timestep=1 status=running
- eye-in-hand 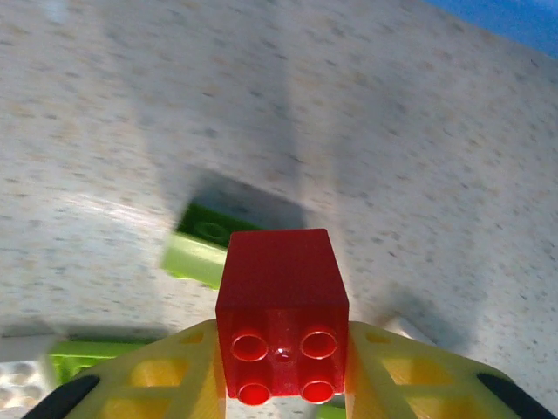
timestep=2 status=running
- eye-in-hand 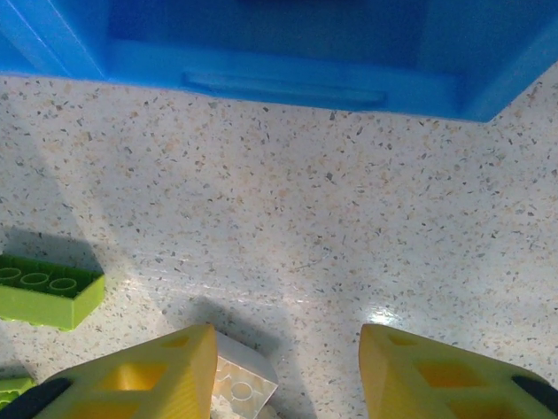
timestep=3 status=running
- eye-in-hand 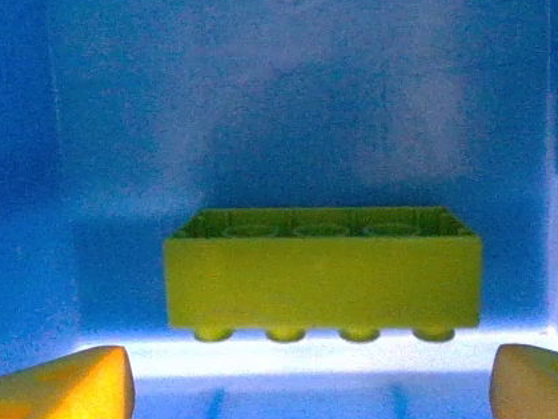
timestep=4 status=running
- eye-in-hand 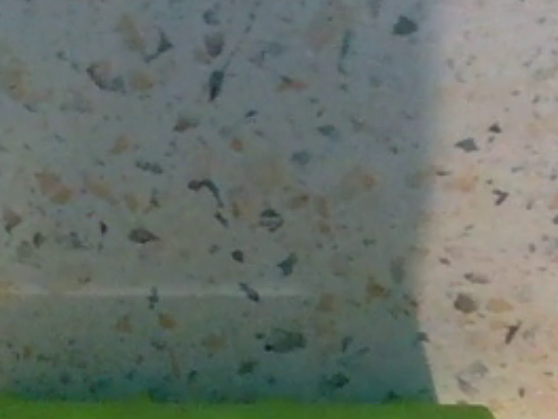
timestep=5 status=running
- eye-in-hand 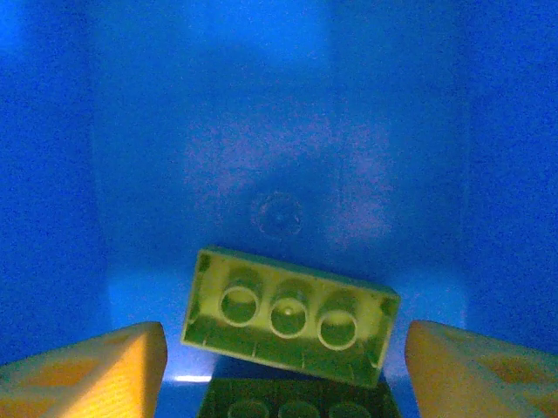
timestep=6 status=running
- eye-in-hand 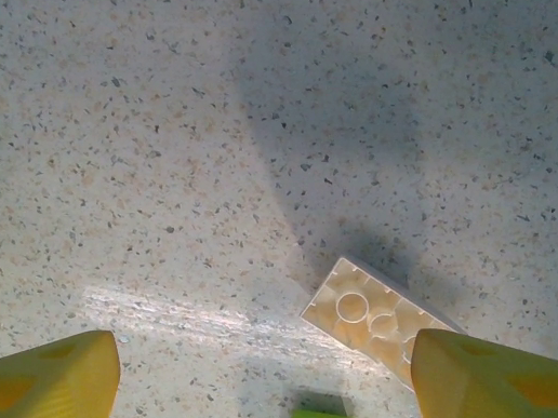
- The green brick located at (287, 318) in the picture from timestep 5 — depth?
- 0.107 m
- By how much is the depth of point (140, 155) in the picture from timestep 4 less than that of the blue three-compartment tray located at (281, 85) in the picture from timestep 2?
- 0.043 m
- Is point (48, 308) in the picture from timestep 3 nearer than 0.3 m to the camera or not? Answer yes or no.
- yes
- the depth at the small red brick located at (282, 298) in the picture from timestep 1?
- 0.082 m
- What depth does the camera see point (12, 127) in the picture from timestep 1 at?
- 0.145 m
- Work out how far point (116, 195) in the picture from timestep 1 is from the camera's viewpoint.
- 0.159 m
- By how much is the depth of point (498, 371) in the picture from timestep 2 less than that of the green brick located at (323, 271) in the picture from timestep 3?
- 0.042 m
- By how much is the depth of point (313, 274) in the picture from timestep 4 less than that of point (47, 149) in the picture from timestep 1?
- 0.057 m
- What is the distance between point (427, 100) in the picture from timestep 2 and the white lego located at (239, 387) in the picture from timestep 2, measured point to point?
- 0.180 m
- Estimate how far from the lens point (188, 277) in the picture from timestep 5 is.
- 0.119 m
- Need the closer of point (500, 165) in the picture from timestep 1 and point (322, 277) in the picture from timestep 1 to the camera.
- point (322, 277) in the picture from timestep 1
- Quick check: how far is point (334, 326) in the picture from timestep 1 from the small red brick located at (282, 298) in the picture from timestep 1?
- 0.014 m
